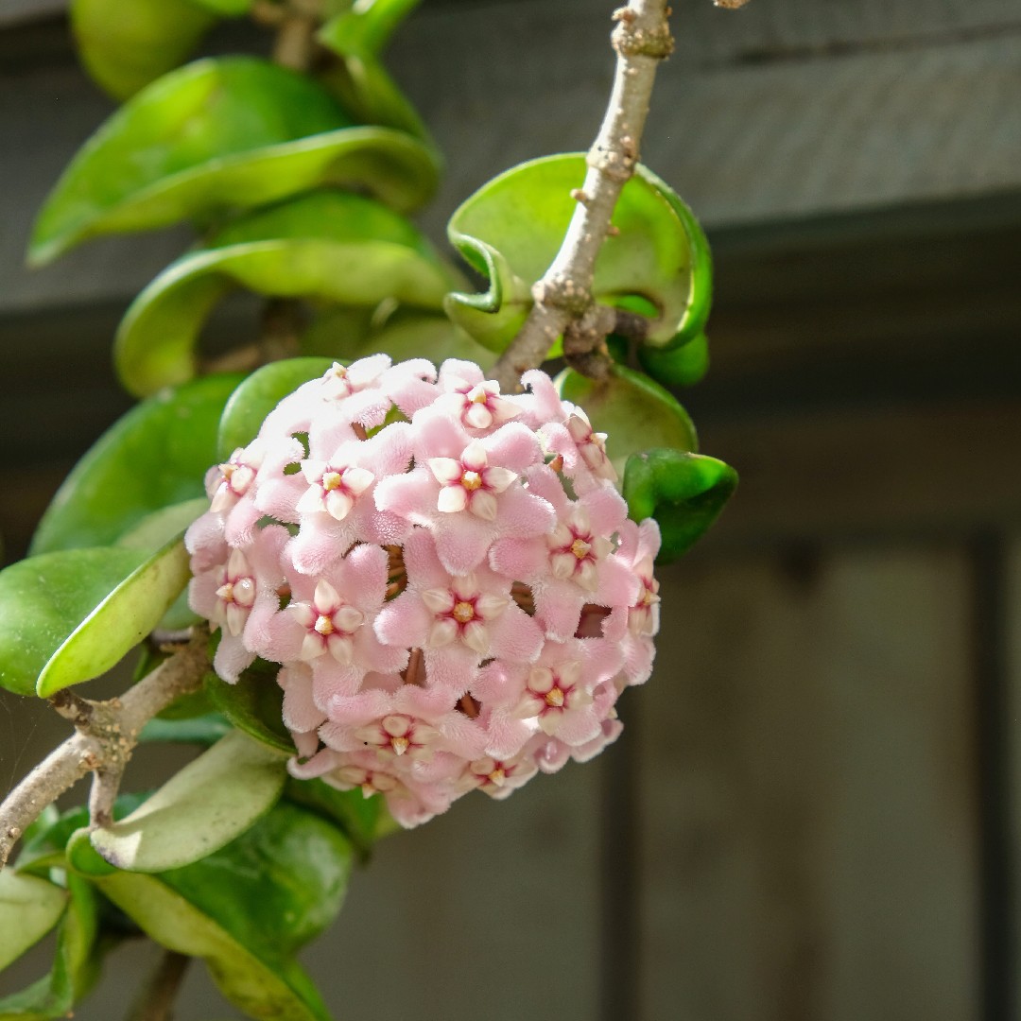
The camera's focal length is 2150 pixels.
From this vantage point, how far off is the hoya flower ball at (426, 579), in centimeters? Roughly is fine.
Approximately 20 centimeters.
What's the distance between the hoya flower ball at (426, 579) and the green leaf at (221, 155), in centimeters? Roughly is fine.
Approximately 10 centimeters.
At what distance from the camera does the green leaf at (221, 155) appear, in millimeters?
Approximately 281 millimeters.
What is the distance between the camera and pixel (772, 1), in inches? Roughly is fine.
Approximately 11 inches.
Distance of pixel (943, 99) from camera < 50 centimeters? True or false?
True.
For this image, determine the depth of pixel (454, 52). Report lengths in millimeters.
Approximately 288 millimeters.
